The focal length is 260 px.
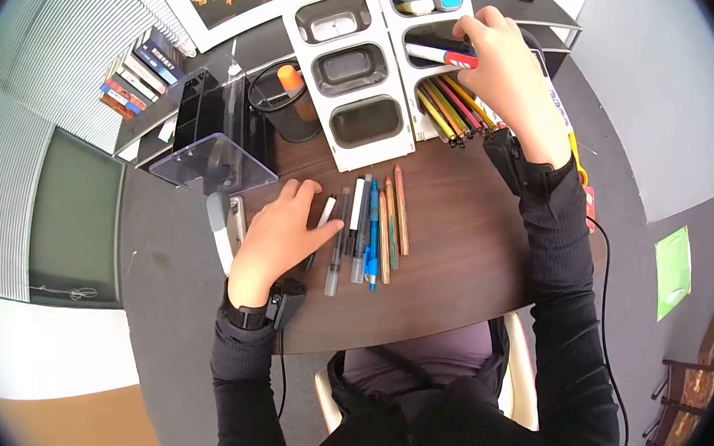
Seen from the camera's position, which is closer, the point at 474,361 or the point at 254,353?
the point at 254,353

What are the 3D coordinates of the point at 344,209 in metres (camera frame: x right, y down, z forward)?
(-0.017, -0.017, 0.343)

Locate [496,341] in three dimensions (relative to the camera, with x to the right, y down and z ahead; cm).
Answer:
(31.8, 27.1, 49.7)

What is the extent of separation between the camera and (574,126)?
0.980 meters

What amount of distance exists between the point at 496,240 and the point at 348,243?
0.193 m

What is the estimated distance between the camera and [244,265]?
0.810ft

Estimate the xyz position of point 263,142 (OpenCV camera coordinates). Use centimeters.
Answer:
(-13.8, -11.9, 36.1)

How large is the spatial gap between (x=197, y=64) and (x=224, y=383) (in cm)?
112.9

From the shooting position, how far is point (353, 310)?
32.0cm

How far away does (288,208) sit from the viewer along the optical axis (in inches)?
10.91

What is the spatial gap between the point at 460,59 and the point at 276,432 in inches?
19.57

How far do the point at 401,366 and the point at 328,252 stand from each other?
0.265 metres

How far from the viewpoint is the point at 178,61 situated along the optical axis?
76.1 cm

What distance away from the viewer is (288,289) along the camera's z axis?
0.950 ft

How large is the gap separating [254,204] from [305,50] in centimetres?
23.2

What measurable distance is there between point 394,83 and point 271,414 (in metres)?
0.441

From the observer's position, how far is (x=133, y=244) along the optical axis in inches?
50.02

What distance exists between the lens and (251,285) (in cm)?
24.5

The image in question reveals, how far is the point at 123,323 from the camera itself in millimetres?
1185
